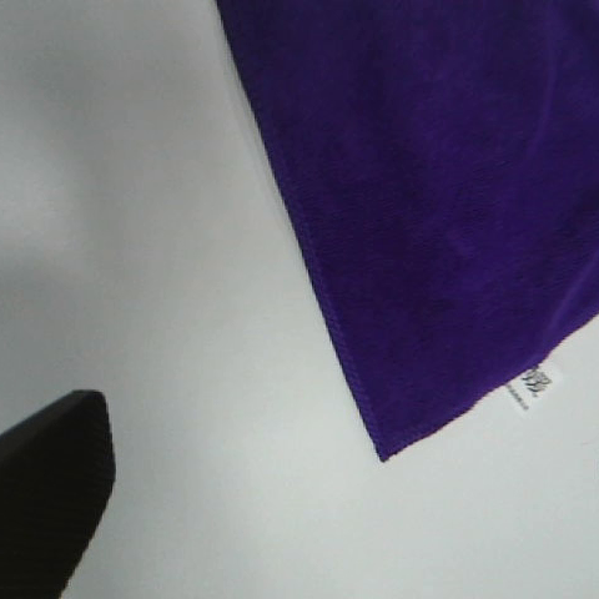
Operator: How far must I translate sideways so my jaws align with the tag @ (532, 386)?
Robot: Maybe 7.5 cm to the right.
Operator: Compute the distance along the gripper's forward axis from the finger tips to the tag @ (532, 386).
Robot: About 12.8 cm along the axis.
